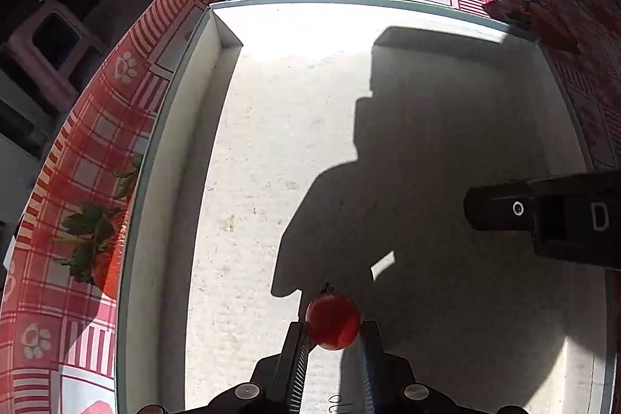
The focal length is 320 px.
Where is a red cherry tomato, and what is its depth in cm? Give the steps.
Position in the image: (332, 317)
Opposite edges: (325, 348), (340, 293)
Apparent span = √((340 − 325)² + (348 − 293)²) = 57 px
Actual span ≈ 2.1 cm
Distance = focal length × actual span / apparent span = 320 × 2.1 / 57 = 11.8 cm
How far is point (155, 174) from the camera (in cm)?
12.0
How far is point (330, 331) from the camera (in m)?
0.115
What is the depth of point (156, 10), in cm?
12.7
